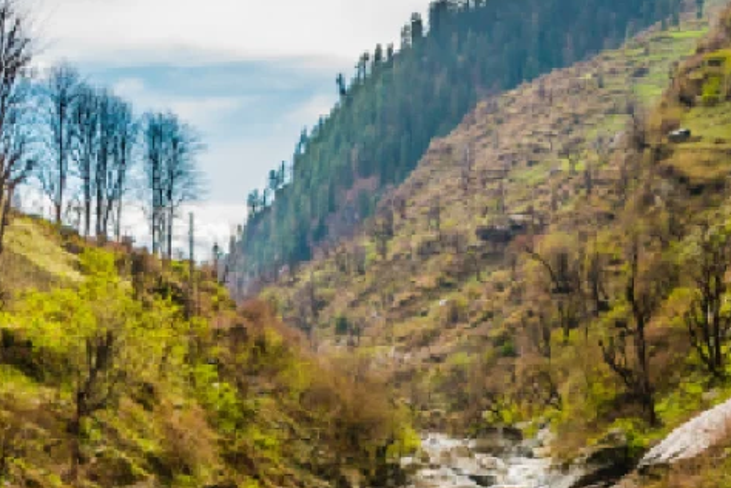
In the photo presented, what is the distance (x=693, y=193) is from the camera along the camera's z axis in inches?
2397

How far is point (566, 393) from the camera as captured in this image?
38.9m

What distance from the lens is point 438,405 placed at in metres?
74.3

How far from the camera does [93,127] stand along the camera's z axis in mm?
66429

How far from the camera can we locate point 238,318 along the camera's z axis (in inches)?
1529

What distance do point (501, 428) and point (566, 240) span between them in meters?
28.0

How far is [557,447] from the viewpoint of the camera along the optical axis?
34.5 m

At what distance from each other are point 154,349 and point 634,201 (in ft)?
179

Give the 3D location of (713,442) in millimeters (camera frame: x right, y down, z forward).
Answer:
(8719, 4970, 19739)

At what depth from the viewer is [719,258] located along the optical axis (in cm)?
3496

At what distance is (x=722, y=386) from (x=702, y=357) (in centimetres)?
150

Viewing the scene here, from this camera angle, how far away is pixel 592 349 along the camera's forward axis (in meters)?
36.7

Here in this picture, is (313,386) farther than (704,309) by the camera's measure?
Yes

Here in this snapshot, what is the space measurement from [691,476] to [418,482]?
21.1m

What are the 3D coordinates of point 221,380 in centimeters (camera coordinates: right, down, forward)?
(-537, 517, 3128)

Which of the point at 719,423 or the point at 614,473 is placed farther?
the point at 614,473

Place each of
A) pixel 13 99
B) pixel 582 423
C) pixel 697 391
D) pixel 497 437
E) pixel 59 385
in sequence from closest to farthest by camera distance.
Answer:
pixel 13 99 → pixel 59 385 → pixel 697 391 → pixel 582 423 → pixel 497 437

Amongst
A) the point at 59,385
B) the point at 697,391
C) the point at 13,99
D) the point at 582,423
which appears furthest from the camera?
the point at 582,423

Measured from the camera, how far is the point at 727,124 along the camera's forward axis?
69.0m

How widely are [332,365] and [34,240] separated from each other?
13.8 metres

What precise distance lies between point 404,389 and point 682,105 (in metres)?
38.5

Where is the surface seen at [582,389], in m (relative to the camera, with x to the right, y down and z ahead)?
(9.56, 6.42, 35.14)

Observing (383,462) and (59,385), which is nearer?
(59,385)
